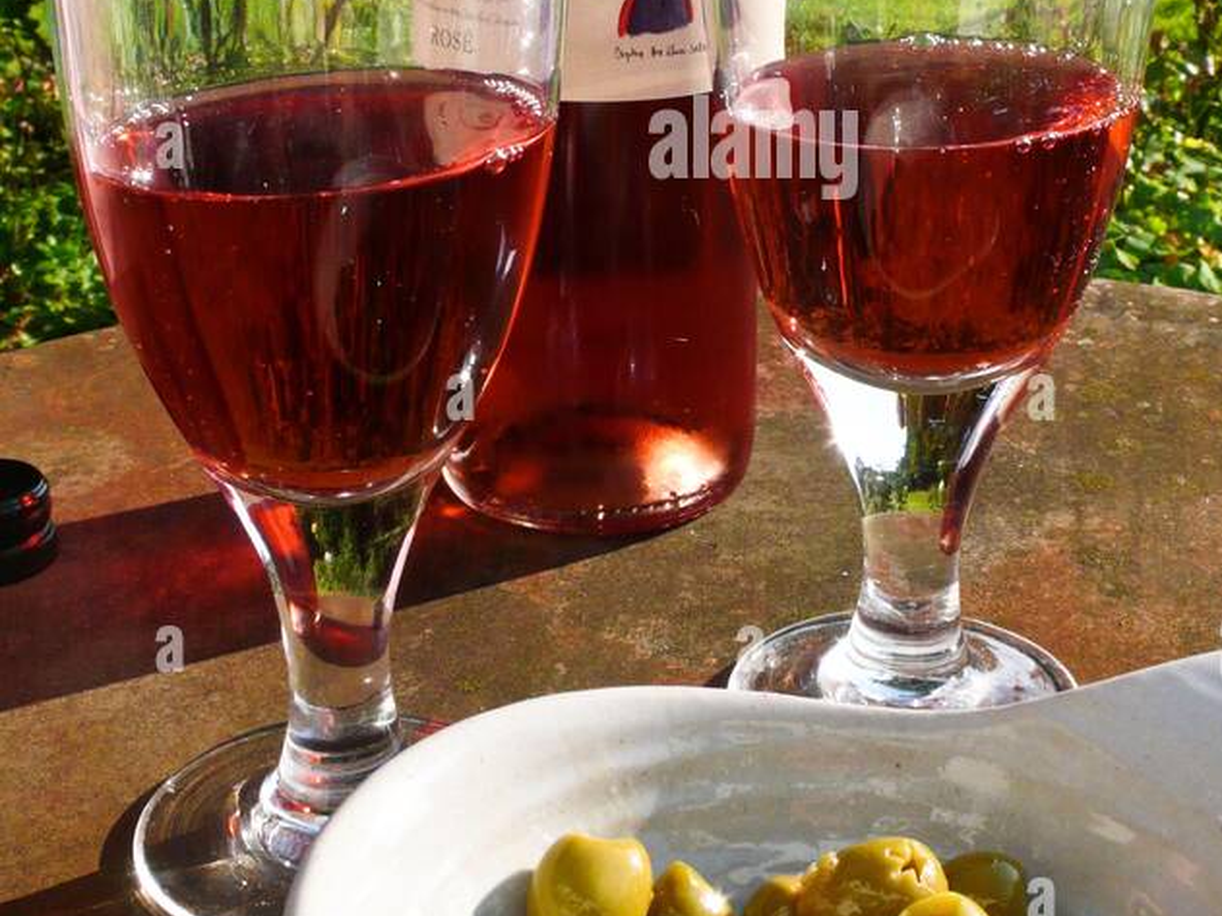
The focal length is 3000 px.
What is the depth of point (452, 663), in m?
0.561
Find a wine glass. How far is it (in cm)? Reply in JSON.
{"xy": [308, 272], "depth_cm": 48.0}
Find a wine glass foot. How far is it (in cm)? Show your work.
Pixel: (893, 692)
Opposite edges: (738, 665), (1075, 678)
Apparent span = √((1075 - 738)² + (678 - 665)²) = 337 px
True span ≈ 6.2 cm
Distance = focal length × true span / apparent span = 3000 × 6.2 / 337 = 55.2 cm
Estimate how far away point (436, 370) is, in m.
0.497
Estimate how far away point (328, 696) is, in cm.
51.2
